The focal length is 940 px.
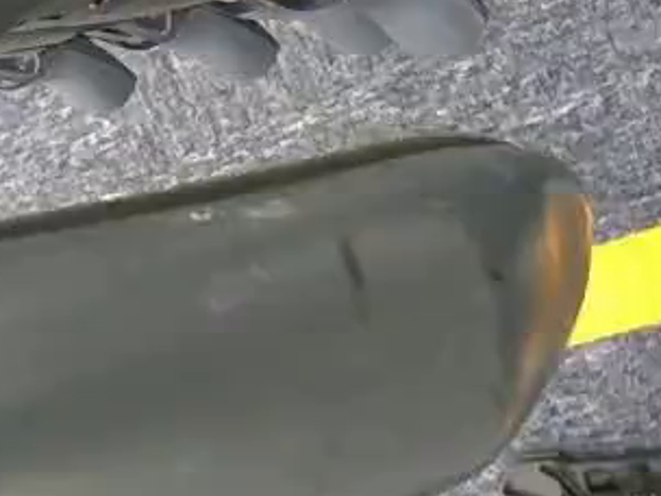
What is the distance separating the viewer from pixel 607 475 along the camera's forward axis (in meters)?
0.652

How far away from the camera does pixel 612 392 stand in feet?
2.131

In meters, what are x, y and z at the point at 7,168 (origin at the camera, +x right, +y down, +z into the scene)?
(-0.310, -0.076, 0.877)

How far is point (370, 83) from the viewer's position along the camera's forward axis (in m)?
0.689

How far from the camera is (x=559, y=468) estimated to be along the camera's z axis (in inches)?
26.36

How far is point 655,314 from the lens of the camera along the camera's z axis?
628 millimetres

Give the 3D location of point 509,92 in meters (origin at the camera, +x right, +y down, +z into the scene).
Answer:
(0.118, -0.104, 0.645)

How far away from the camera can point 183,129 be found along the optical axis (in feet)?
2.536

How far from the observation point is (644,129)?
61.1cm

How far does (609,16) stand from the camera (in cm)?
60.9

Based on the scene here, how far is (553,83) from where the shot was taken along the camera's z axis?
632 mm
